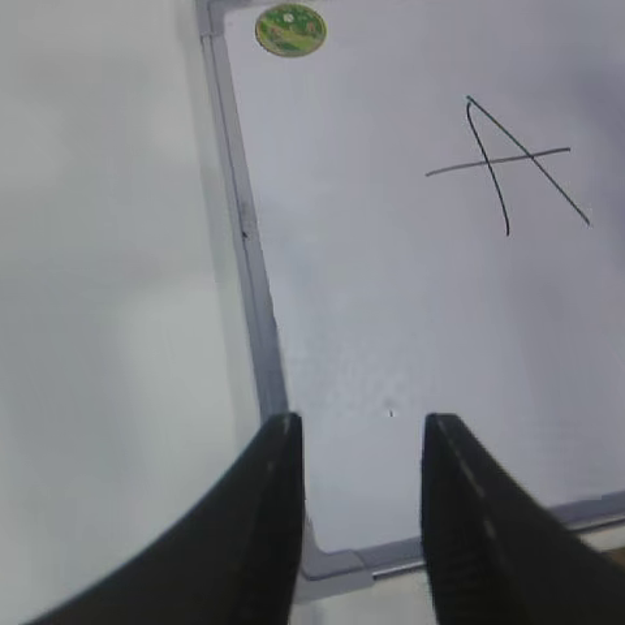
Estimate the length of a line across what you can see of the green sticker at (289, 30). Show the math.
Real span ~ 5.8 cm
Edges: (255, 30), (327, 30)
Span in the image = 327 - 255 = 72 px
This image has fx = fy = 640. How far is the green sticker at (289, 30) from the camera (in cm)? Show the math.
Distance from the camera = focal length * real span / span in the image = 640 * 5.8 / 72 = 51.6 cm
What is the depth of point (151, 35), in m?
0.515
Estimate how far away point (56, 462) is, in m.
0.388
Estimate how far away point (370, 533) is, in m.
0.384
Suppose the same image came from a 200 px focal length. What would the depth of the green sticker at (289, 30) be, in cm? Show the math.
Distance from the camera = focal length * real span / span in the image = 200 * 5.8 / 72 = 16.1 cm
